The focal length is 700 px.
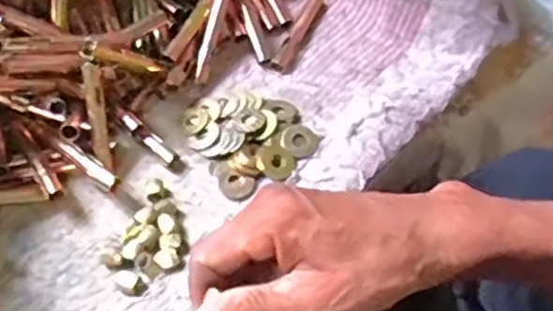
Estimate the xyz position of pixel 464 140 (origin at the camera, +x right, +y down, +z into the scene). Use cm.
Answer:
(15.4, -1.3, 59.2)

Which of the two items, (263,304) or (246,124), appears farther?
(246,124)

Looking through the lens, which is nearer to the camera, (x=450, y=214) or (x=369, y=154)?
(x=450, y=214)

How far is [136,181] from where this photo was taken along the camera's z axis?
47.8cm

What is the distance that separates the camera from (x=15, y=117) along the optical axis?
0.475 meters

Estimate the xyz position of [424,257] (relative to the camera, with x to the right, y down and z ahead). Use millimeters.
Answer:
(69, 47, 339)

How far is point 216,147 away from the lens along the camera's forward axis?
0.486m

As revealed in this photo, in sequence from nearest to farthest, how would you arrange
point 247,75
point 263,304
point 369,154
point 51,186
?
point 263,304 < point 51,186 < point 369,154 < point 247,75

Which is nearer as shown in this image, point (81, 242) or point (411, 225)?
point (411, 225)

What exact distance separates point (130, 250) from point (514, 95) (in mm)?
381

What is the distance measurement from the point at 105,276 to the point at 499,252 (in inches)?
9.05

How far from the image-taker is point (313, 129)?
50.7 centimetres

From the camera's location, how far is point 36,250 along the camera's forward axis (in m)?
0.441

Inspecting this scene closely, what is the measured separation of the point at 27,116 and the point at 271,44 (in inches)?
7.71

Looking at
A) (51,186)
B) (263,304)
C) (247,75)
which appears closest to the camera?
(263,304)

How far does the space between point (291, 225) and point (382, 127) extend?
0.189m

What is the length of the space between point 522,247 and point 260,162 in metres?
0.184

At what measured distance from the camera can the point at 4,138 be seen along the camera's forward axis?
18.42 inches

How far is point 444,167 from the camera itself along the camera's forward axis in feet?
1.915

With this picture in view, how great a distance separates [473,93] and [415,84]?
8.4cm

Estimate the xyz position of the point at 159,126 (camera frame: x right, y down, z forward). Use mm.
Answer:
(-84, -21, 502)

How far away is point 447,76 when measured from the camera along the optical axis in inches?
20.96

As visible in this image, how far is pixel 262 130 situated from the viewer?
491mm
